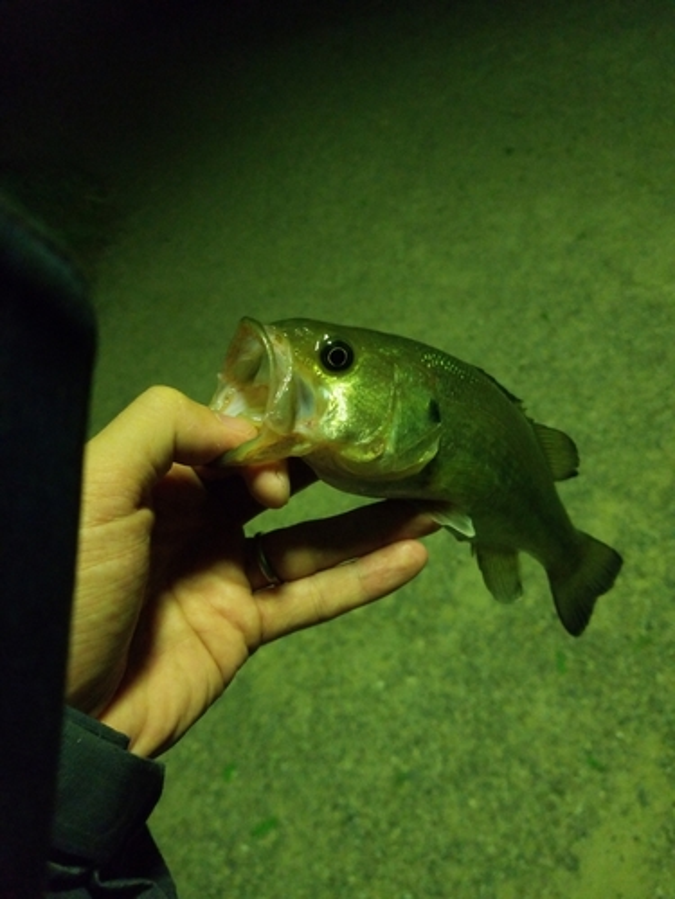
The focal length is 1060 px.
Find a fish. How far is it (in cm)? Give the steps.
Position in the image: (416, 445)
Endpoints: (233, 337), (621, 563)
Apparent span = √((621 − 233)² + (563 − 337)²) = 449 px
Actual span ≈ 17.0 cm
Depth = focal length × actual span / apparent span = 1060 × 17.0 / 449 = 40.1 cm
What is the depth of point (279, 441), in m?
0.372
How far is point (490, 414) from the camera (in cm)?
42.1
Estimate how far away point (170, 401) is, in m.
0.388
